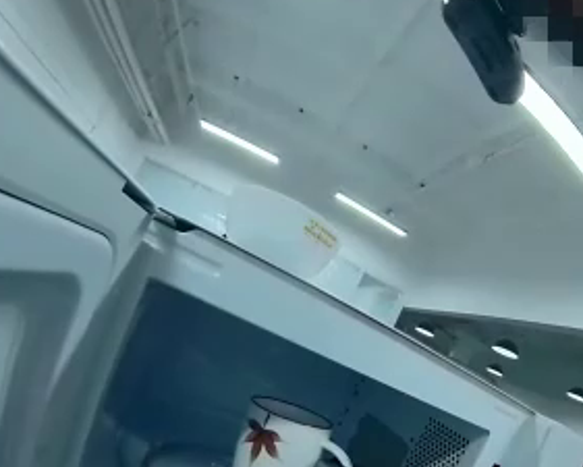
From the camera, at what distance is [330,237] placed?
232mm

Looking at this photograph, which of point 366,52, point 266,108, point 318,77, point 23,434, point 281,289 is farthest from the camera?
point 266,108

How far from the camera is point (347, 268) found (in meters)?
5.398

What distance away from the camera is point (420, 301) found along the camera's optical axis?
4.828m

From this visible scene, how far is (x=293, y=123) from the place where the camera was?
5047mm

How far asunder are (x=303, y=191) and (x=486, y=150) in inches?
120.48

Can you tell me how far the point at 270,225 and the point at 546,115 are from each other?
2.260 metres

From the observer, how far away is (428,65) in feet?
9.710

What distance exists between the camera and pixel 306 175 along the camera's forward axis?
5.777 m

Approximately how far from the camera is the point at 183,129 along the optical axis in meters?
5.749

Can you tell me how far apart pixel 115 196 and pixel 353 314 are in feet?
0.430

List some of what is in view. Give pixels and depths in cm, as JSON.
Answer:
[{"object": "small label", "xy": [318, 235], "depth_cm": 22.5}, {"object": "cup", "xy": [283, 436], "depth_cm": 19.8}]

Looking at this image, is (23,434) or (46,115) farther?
(23,434)

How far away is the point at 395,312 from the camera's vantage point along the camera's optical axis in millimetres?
5189

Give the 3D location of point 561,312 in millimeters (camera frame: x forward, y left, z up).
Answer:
(2612, -2840, -644)

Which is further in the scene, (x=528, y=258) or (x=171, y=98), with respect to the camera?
(x=171, y=98)

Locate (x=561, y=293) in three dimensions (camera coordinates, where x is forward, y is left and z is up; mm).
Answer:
(2710, -2890, -459)

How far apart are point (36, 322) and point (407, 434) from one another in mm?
331
